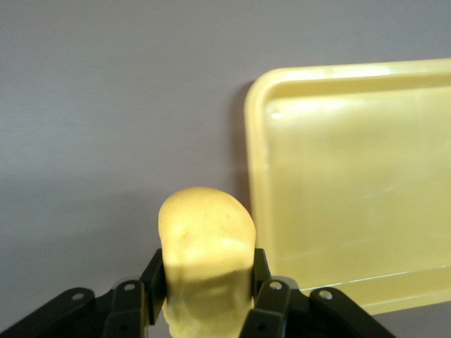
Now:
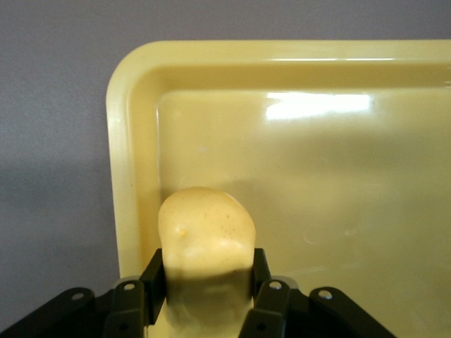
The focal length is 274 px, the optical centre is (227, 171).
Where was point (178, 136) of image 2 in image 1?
[274, 132]
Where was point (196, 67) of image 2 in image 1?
[296, 84]
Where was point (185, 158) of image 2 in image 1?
[280, 147]
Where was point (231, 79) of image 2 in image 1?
[313, 91]
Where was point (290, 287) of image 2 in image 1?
on the gripper
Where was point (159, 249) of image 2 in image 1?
on the gripper
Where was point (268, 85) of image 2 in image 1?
[335, 93]
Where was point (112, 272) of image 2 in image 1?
hidden
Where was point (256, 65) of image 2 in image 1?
[334, 81]
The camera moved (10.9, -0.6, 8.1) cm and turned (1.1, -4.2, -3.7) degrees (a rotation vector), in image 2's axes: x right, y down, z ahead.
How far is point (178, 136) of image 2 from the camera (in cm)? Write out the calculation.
Match in image 1: (274, 132)
Lens distortion: small
Corrected for the turn = (274, 132) rotated by (-1.1, 4.2, 3.7) degrees = (297, 141)
Disparity in x = 297 − 178 = 119 px
Pixels from centre = 297 − 227 = 70 px
Depth = (focal length × move right − pixels from centre × move ahead) ÷ disparity = (274 × 10.9 − 70 × 8.1) ÷ 119 = (2986.6 − 567) ÷ 119 = 2419.6 ÷ 119 = 20.3 cm
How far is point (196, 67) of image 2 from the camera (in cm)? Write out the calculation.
Match in image 1: (296, 84)
Lens distortion: small
Corrected for the turn = (296, 84) rotated by (-1.1, 4.2, 3.7) degrees = (323, 93)
Disparity in x = 323 − 196 = 127 px
Pixels from centre = 323 − 227 = 96 px
Depth = (focal length × move right − pixels from centre × move ahead) ÷ disparity = (274 × 10.9 − 96 × 8.1) ÷ 127 = (2986.6 − 777.6) ÷ 127 = 2209 ÷ 127 = 17.4 cm
